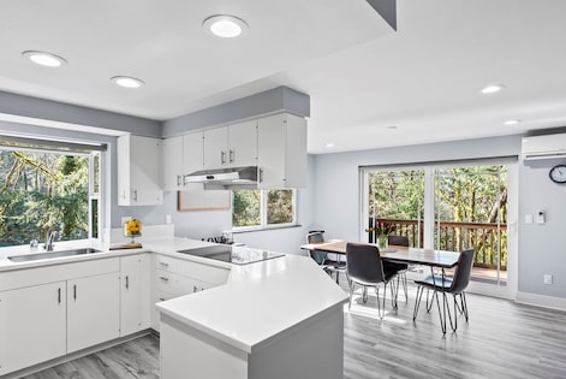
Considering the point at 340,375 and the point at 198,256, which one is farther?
the point at 198,256

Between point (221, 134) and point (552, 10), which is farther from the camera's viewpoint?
point (221, 134)

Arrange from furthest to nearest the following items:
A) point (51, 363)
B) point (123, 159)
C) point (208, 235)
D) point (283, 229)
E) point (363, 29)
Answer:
point (283, 229) > point (208, 235) > point (123, 159) > point (51, 363) > point (363, 29)

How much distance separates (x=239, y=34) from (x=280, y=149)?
1207 millimetres

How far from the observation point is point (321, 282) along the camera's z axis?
2.11 m

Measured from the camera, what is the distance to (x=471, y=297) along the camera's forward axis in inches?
192

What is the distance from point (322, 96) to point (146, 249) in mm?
2269

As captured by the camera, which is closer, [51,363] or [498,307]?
[51,363]

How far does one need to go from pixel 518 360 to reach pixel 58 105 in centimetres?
474

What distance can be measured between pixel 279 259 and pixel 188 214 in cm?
180

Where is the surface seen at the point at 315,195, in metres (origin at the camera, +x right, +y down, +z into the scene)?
(0.66, 0.14, 6.96)

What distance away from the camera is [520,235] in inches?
186

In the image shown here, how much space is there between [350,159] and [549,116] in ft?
10.2

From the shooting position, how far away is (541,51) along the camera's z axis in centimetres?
217

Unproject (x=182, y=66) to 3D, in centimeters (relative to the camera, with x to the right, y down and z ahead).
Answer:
(-63, -75, 209)

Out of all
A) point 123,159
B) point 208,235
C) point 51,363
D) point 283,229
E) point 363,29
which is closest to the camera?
point 363,29

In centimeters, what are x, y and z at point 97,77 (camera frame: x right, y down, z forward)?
(-127, -76, 229)

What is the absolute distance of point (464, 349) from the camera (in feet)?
10.4

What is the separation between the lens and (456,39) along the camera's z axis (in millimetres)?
1990

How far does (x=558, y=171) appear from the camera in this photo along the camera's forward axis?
4504 millimetres

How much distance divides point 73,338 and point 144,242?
118 cm

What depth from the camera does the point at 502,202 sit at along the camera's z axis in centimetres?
514

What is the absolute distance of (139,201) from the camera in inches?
142
